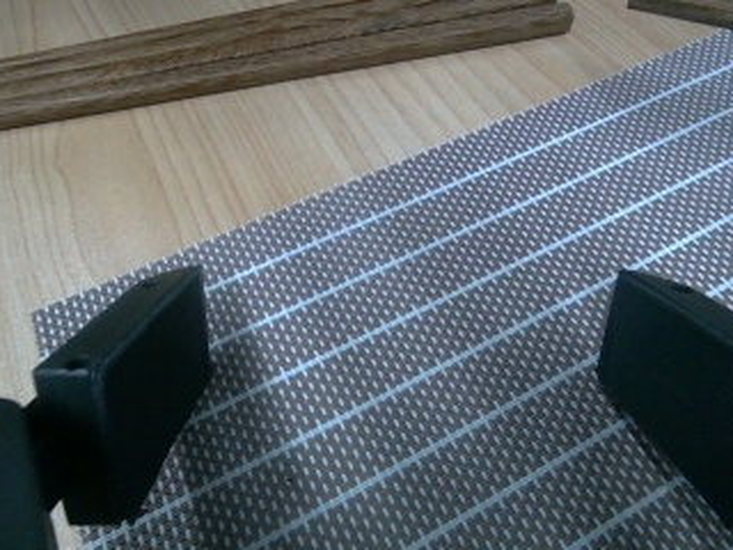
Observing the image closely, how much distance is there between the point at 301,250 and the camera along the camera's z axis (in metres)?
0.115

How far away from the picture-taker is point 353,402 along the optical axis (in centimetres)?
9.9

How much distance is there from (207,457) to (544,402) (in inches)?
2.61

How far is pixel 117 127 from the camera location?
0.132 metres

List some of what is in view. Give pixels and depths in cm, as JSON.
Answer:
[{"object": "placemat", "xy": [443, 285], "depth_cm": 11.1}]

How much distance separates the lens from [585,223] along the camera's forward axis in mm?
119

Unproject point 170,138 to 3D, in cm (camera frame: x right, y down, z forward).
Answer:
(-5.2, -3.6, 13.0)

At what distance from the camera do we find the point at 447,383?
101 millimetres

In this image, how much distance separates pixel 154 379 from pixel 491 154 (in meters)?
0.096

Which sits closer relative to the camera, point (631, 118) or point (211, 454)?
point (211, 454)

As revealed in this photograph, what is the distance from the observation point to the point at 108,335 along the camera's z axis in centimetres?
6.7

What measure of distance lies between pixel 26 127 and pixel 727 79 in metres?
0.196

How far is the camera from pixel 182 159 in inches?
5.00

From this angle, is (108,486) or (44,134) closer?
(108,486)

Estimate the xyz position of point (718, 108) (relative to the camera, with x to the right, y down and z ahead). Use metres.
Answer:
(0.096, -0.045, 0.137)

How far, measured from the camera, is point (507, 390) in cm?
10.0

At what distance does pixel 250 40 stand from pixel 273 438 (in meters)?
0.110

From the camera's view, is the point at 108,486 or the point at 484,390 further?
the point at 484,390
